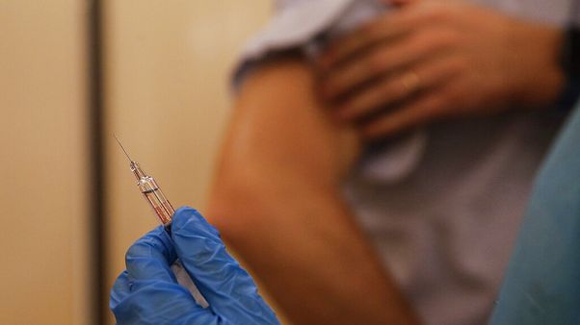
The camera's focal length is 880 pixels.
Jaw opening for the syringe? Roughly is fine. About 9 mm.
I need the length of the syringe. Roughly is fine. About 101 mm.
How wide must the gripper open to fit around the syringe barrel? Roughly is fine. About 9 mm.
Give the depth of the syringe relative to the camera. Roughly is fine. About 459 mm.
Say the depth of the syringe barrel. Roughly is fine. About 456 mm.
